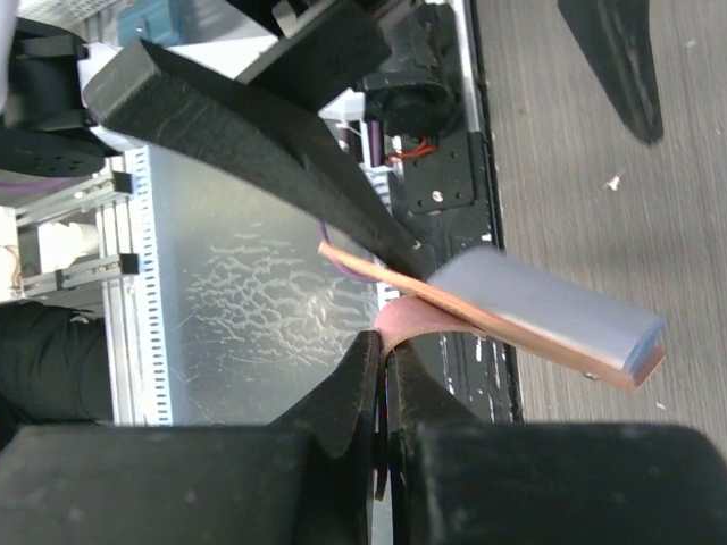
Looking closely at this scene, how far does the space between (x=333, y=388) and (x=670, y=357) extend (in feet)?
1.276

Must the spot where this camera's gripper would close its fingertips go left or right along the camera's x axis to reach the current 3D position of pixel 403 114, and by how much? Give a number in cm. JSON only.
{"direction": "right", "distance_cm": 2.6}

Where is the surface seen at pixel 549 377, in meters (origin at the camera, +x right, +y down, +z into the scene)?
(0.169, 0.095, 0.434)

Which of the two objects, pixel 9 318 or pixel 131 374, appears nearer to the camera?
pixel 131 374

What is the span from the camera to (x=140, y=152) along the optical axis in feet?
2.301

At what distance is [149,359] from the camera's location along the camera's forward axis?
69.8 centimetres

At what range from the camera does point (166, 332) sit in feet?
2.230

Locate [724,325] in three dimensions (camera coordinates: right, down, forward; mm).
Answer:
(283, 41, 366)

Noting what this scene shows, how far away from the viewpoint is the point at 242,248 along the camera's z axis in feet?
2.003

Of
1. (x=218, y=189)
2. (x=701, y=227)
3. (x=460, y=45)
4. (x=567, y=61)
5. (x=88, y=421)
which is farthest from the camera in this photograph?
(x=88, y=421)

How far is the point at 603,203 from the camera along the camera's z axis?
0.410m

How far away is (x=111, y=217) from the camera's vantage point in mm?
734

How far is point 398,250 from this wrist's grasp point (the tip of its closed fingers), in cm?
3.8

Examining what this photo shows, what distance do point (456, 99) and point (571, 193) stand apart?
0.459 feet

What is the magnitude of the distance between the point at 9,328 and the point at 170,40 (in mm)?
560

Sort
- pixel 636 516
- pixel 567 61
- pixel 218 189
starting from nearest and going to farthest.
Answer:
pixel 636 516 → pixel 567 61 → pixel 218 189

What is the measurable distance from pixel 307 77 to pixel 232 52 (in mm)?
229

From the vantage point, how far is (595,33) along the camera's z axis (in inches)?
5.57

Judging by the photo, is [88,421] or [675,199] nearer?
[675,199]

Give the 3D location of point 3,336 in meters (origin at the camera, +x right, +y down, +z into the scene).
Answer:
(-0.598, 0.107, 0.846)

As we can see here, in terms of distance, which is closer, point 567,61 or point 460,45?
point 567,61

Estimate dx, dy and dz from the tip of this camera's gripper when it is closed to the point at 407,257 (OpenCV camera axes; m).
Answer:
(0.010, -0.025, 0.028)

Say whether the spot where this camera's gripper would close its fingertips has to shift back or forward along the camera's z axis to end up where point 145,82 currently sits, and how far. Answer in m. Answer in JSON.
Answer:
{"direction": "back", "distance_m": 0.041}

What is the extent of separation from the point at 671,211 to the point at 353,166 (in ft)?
1.061

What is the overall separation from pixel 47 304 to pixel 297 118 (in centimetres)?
88.1

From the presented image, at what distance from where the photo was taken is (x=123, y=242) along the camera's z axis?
72.0 centimetres

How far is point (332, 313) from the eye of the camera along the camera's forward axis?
0.545 metres
